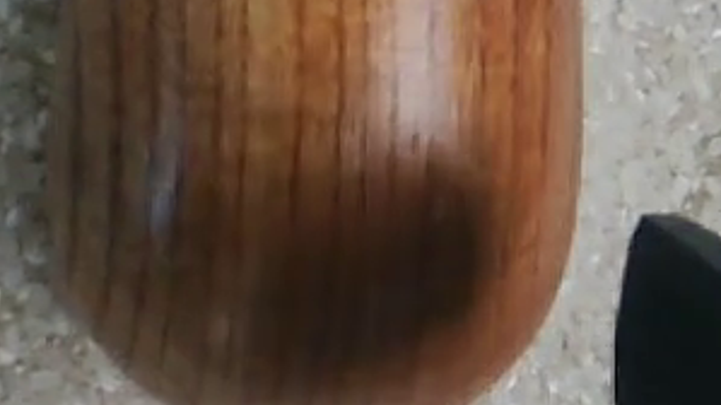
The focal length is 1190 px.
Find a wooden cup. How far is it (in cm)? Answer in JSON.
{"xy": [317, 114], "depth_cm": 14.0}
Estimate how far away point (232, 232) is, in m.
0.143
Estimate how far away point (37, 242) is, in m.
0.191
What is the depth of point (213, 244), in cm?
14.4
